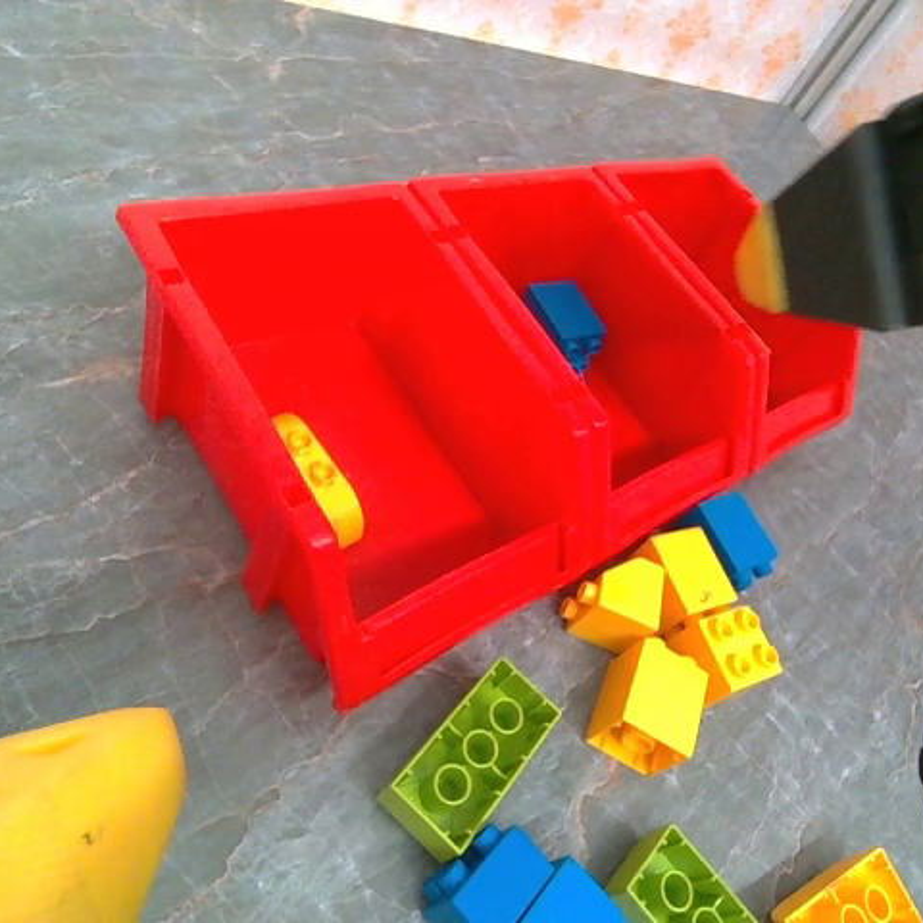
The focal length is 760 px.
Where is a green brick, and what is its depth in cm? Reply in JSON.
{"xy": [473, 754], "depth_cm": 26.9}
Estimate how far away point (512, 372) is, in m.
0.300
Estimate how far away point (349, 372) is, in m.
0.354
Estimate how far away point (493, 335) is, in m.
0.302
